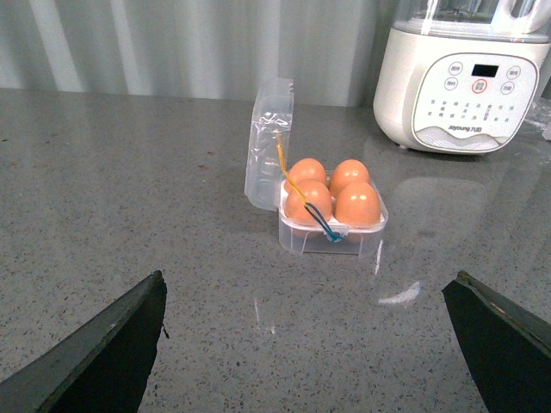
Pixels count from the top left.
Measured from the camera, the box seen at x=272, y=112 is 265 mm away.
To reach the egg seen at x=350, y=171, the hand has to go right.
The box seen at x=272, y=112 lies to the gripper's left.
Depth-wise, along the approach, the egg seen at x=350, y=171 lies in front of the fingers by 237 mm.
